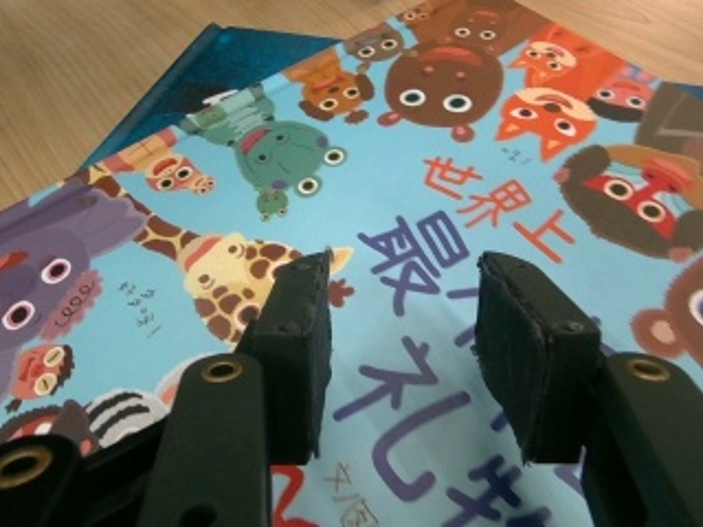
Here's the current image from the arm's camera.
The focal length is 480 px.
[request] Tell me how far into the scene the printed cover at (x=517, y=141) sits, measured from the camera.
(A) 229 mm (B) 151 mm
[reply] B
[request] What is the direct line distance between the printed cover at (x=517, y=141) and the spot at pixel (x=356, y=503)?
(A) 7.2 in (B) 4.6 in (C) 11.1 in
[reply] B
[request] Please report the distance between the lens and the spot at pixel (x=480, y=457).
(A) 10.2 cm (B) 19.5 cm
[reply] A
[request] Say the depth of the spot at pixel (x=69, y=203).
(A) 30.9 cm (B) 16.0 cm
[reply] B
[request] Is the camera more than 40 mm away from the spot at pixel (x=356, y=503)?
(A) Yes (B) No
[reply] A
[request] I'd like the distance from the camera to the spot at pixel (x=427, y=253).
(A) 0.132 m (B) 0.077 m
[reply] A
